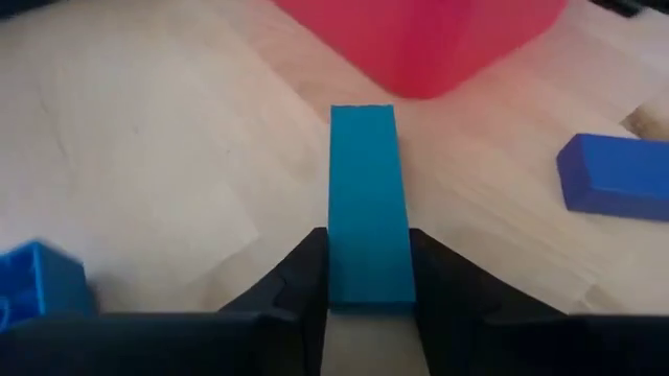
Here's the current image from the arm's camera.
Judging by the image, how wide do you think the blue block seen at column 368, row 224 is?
2.0 cm

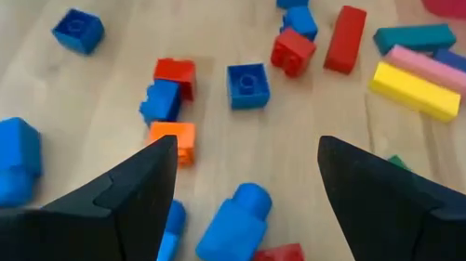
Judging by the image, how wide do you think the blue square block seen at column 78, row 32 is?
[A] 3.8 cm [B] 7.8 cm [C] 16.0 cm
[A] 3.8 cm

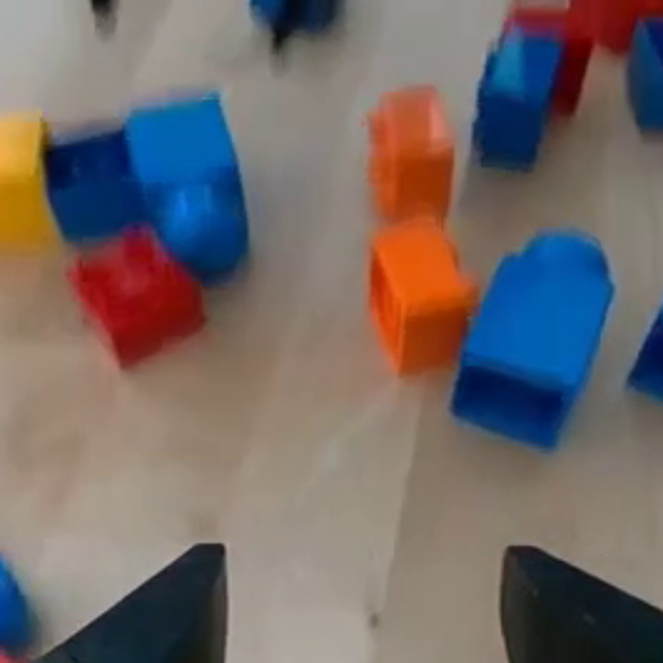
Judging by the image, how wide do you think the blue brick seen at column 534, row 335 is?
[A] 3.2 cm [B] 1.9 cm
[A] 3.2 cm

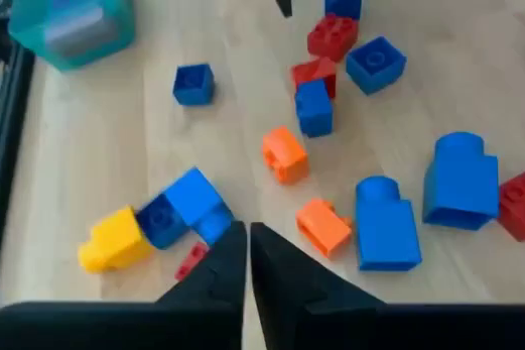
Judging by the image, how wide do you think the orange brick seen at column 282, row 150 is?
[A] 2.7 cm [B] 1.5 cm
[A] 2.7 cm

